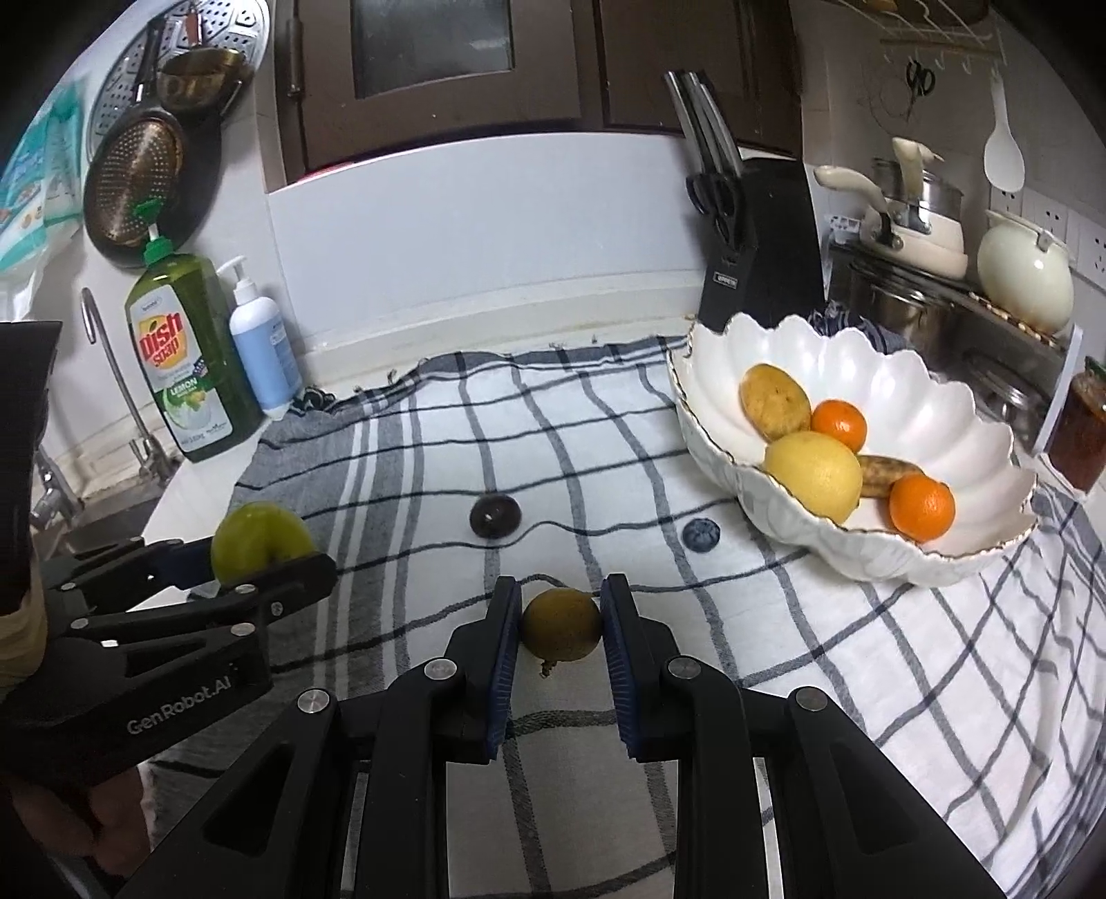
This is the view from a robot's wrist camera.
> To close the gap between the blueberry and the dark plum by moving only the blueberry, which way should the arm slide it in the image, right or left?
Left
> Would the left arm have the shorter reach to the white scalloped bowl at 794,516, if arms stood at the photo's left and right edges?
No
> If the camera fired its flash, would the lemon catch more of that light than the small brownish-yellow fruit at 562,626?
No
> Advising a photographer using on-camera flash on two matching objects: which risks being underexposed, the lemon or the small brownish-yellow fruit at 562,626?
The lemon
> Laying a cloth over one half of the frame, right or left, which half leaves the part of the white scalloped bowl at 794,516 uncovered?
Left
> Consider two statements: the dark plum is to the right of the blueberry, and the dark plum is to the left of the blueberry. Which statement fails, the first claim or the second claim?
The first claim
